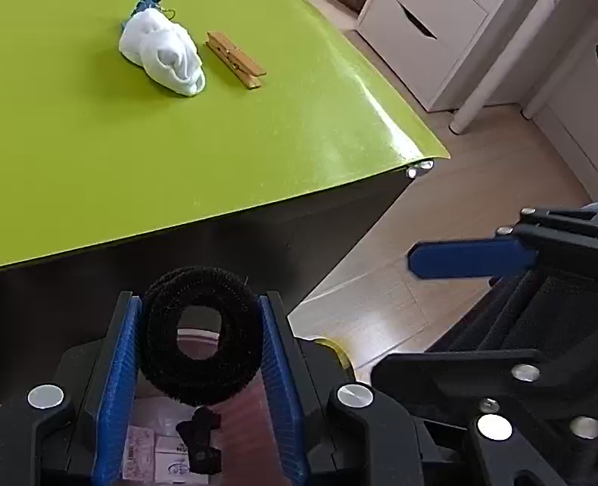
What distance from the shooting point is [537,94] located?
1.361 m

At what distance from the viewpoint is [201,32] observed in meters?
0.352

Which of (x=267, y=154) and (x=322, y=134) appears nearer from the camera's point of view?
(x=267, y=154)

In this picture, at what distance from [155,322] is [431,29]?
3.837 feet

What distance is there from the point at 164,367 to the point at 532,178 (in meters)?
1.349

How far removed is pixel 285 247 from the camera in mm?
364

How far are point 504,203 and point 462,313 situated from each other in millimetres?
394

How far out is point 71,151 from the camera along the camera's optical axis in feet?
0.796

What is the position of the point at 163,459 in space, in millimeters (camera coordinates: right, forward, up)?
(-142, 476, -251)

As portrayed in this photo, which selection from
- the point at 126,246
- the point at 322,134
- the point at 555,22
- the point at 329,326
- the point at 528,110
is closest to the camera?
the point at 126,246

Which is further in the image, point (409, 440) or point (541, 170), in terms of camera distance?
point (541, 170)

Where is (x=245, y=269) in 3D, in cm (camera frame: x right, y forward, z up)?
(-4.1, 36.4, -2.1)

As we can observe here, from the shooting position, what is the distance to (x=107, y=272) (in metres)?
0.250

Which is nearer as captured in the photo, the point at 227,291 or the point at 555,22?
the point at 227,291

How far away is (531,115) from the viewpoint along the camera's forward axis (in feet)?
4.634

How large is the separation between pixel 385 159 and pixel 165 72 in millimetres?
174

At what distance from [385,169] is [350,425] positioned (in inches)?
11.13

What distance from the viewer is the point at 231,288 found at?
0.117 metres

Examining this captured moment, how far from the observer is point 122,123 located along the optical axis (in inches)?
10.55

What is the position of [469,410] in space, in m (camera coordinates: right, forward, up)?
(0.049, 0.119, -0.047)

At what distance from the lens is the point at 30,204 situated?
0.706ft

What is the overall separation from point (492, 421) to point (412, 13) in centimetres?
121.4

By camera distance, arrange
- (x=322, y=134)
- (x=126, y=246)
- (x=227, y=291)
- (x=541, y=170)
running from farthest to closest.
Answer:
(x=541, y=170), (x=322, y=134), (x=126, y=246), (x=227, y=291)
